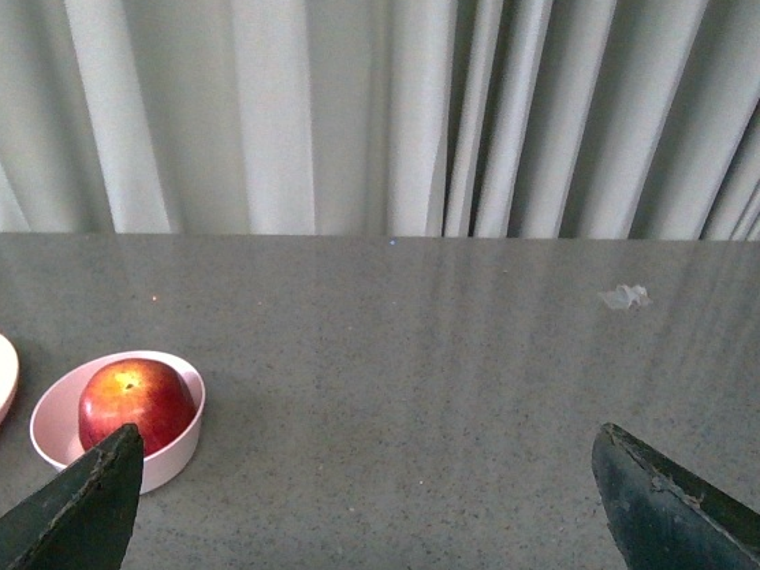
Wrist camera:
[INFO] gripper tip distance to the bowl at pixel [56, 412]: 36.9 centimetres
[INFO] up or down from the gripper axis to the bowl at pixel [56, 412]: down
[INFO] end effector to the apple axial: 21.2 centimetres
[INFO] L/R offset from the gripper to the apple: 13.5 centimetres left
